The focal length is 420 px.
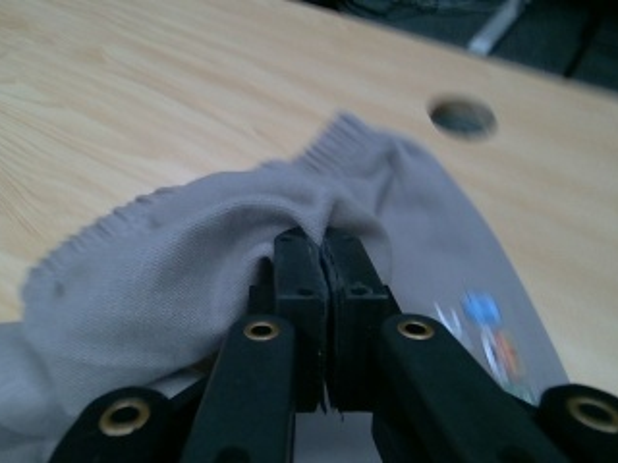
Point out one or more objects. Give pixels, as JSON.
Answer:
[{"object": "grey shirt", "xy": [190, 271]}]

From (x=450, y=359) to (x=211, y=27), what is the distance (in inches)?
15.68

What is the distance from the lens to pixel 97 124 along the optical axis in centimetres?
30.7

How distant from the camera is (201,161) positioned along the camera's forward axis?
286 mm

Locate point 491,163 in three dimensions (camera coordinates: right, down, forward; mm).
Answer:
(121, -46, 288)

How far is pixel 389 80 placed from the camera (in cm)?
33.9

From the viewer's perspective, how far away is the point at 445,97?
0.327 m

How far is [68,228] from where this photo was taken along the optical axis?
0.252 meters

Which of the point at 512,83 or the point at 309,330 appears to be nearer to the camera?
the point at 309,330

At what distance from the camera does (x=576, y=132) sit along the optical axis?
12.06 inches

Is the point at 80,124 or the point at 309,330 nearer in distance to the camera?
the point at 309,330

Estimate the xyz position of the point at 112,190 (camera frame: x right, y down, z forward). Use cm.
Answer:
(-13.0, -2.8, 27.0)

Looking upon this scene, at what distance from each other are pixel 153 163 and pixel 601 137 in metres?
0.311

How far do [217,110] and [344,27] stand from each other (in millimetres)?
153

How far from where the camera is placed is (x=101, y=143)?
29.5 cm

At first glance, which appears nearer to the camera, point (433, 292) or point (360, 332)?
point (360, 332)

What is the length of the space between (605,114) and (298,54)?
236 millimetres

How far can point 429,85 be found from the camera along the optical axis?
0.335 m
